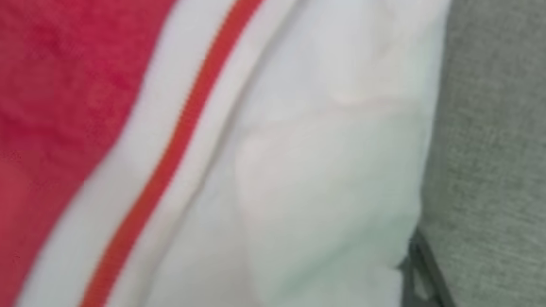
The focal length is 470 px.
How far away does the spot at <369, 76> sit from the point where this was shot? 0.091 m from the camera.
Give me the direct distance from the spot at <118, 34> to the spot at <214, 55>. Close to 0.020 m.
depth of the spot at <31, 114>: That's 0.111 m.
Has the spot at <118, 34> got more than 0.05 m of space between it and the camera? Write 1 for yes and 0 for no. 1
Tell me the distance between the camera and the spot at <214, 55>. I'd say 0.102 m.
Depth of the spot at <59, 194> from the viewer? 0.108 m, roughly.
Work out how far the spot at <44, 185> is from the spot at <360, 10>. About 0.074 m.
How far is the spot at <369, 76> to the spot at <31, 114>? My estimate is 0.071 m.
